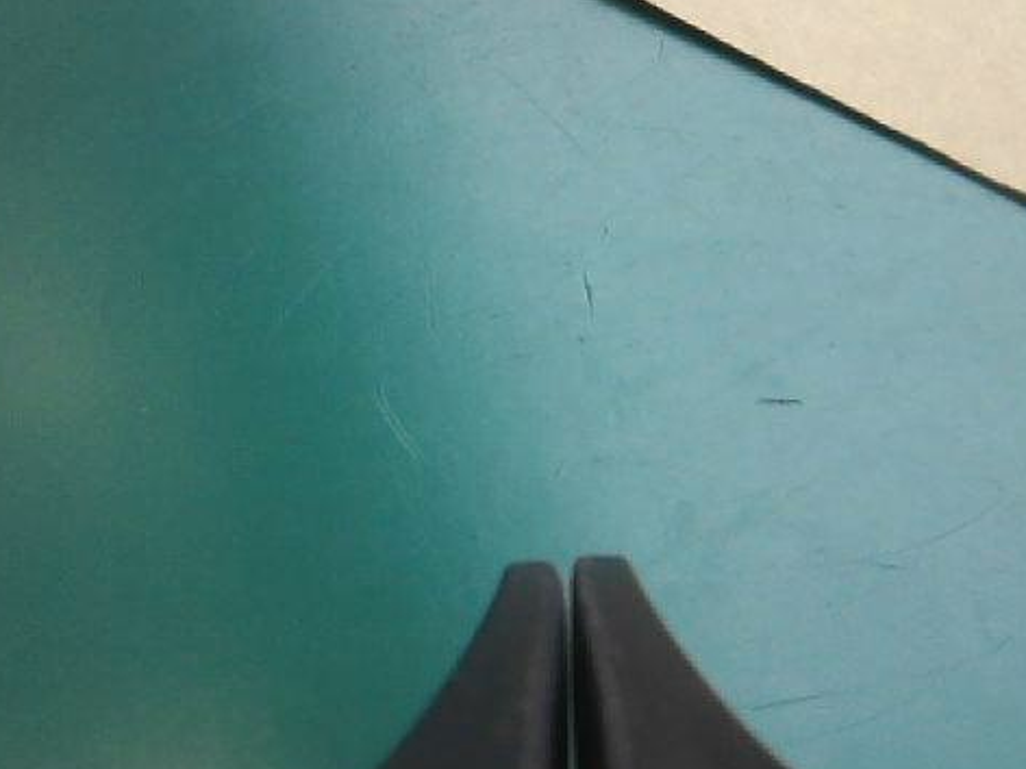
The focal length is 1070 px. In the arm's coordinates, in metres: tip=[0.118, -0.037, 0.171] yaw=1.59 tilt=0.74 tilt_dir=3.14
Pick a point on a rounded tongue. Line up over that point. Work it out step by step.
Rounded tongue: at (998, 42)
Spot straight below the gripper: (560, 698)
Offset right in the image ≈ 0.107 m
Offset up in the image ≈ 0.144 m
Image right, in the arm's axes = (cos(yaw), sin(yaw)) = (cos(1.59), sin(1.59)) = (-0.019, 1.000)
Image up, in the arm's axes = (-sin(yaw), cos(yaw)) = (-1.000, -0.019)
Move = offset right × image right + offset up × image up = 0.107 × (-0.019, 1.000) + 0.144 × (-1.000, -0.019) = (-0.146, 0.104) m
Goal = tip + move = (0.118, -0.037) + (-0.146, 0.104) = (-0.028, 0.067) m
Distance to move = √((-0.146)² + 0.104²) = 0.179 m
Lined up to begin with (within 0.02 m)? 0.179 ≥ 0.02, so no
